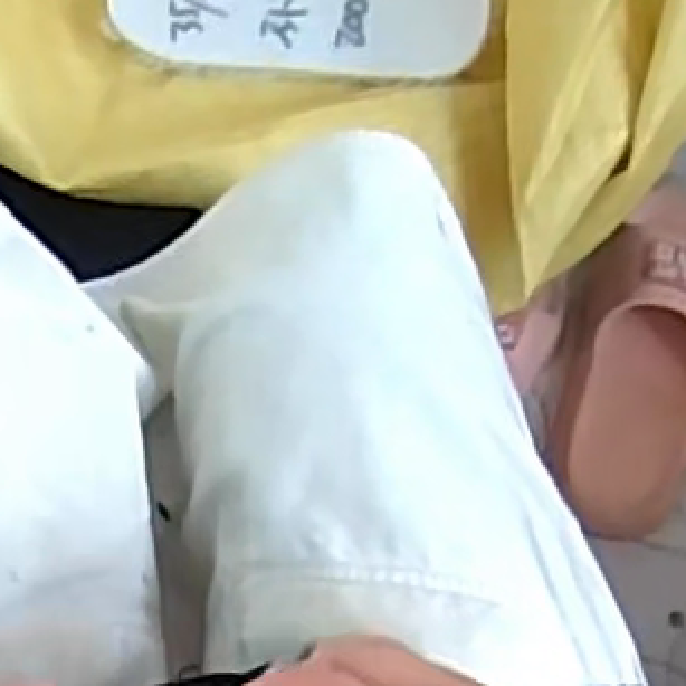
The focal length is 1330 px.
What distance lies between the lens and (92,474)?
0.45 meters

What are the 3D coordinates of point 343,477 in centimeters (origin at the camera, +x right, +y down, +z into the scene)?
(0.0, 4.5, 44.6)

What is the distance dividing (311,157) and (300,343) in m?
0.08

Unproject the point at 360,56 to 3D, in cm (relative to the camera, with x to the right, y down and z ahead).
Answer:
(0.8, -14.3, 68.6)

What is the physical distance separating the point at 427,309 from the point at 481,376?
0.03m

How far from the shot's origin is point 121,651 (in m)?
0.44

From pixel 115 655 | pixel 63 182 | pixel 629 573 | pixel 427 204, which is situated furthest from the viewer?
pixel 629 573

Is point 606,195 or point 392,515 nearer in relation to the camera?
point 392,515

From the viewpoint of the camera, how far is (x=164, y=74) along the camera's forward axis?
689 millimetres

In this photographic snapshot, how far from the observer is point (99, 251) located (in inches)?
24.60

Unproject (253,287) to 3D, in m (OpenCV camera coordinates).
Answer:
(-0.032, -0.020, 0.472)

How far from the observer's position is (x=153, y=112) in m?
0.67

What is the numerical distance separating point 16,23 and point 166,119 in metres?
0.09

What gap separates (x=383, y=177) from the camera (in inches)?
19.20

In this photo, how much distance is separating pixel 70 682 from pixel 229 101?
352mm

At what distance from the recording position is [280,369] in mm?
458

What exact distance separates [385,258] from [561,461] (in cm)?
47.9

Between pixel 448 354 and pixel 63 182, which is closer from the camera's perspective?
pixel 448 354

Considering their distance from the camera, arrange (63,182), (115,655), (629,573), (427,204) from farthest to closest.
1. (629,573)
2. (63,182)
3. (427,204)
4. (115,655)

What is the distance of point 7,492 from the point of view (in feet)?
1.38

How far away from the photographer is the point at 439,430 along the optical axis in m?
0.45

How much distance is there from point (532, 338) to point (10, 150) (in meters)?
0.41

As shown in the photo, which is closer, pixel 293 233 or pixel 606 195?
pixel 293 233
